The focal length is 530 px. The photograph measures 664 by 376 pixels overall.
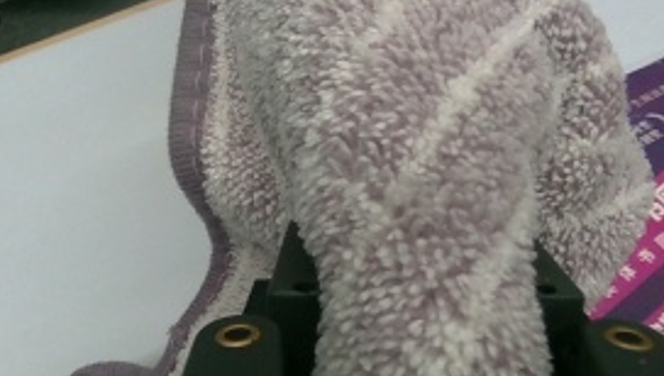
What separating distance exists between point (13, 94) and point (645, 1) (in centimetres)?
31.1

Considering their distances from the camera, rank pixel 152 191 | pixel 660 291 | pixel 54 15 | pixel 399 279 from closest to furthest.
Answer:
pixel 399 279
pixel 660 291
pixel 152 191
pixel 54 15

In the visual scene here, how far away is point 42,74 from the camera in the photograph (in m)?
0.27

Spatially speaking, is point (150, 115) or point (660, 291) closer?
point (660, 291)

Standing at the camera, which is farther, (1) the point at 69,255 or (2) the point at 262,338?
(1) the point at 69,255

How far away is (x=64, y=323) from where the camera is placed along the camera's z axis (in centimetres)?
18.2

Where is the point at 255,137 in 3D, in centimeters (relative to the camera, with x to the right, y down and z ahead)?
(-1.5, -1.0, 10.7)

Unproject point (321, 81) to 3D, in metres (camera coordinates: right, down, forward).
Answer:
(-0.002, -0.016, 0.080)

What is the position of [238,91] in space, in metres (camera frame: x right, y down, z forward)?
(-0.019, -0.019, 0.109)

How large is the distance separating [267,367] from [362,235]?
0.02 meters

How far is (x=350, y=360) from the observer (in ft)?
0.20

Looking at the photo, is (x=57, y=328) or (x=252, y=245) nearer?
(x=252, y=245)

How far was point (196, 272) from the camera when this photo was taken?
0.19m

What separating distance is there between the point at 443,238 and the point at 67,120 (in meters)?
0.23

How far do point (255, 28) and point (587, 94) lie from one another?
5.8cm

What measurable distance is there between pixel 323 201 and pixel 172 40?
9.06 inches

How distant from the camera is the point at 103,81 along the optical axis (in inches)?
10.33

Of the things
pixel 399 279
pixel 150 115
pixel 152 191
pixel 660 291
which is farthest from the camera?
pixel 150 115

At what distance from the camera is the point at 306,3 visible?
8.7 cm

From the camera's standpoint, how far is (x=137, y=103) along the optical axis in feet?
0.82

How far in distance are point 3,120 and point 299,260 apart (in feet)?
0.75

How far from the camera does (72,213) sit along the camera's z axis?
213 millimetres

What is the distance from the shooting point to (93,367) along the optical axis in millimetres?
170
